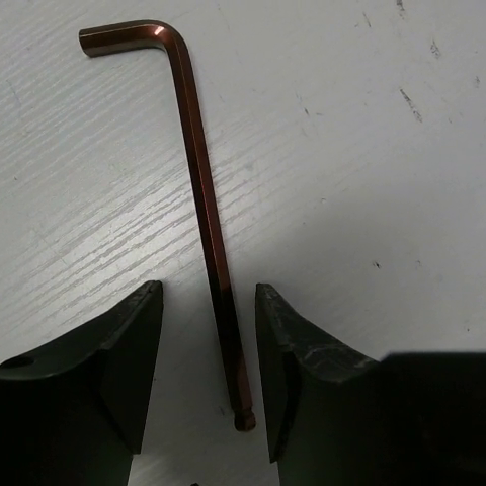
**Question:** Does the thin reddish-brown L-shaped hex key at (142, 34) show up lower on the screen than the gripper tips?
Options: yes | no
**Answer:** no

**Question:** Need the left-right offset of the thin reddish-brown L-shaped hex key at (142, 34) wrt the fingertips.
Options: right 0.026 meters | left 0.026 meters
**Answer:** left 0.026 meters

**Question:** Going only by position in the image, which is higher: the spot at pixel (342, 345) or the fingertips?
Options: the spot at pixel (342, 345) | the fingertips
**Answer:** the fingertips

